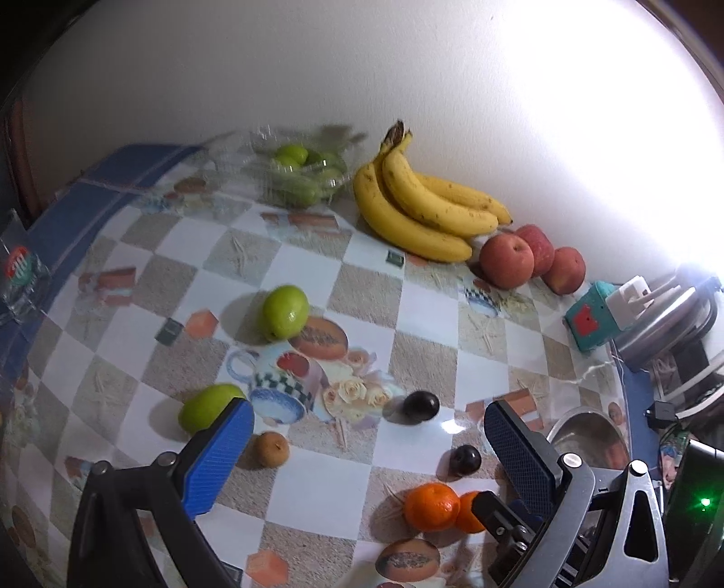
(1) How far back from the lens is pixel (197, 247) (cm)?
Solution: 24.8 cm or so.
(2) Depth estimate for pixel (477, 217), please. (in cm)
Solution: Pixel (477, 217) sits about 29.9 cm away.
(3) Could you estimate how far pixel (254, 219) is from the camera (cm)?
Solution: I'd say 28.9 cm.
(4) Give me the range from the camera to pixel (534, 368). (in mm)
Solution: 280 mm, roughly.
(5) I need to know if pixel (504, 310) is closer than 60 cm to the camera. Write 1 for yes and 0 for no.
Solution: 1
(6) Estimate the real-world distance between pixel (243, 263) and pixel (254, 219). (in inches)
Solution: Close to 2.8 in.
